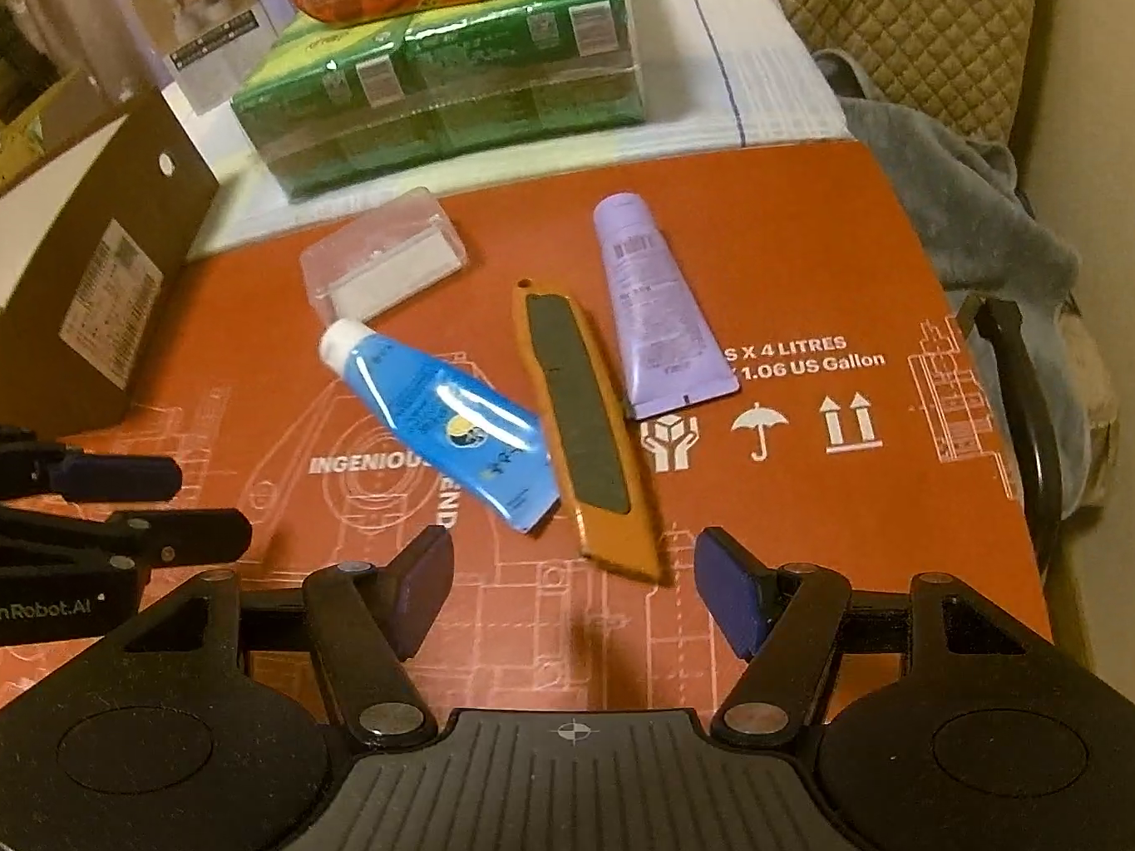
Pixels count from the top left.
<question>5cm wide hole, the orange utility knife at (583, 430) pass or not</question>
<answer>Yes</answer>
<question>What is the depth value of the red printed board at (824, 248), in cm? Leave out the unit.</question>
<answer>28</answer>
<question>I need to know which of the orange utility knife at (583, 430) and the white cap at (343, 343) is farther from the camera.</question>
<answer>white cap</answer>
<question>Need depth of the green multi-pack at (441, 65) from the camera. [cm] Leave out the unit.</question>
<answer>33</answer>
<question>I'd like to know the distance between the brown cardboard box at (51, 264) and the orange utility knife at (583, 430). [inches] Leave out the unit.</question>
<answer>13</answer>
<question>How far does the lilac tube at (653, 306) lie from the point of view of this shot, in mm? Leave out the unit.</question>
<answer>264</answer>
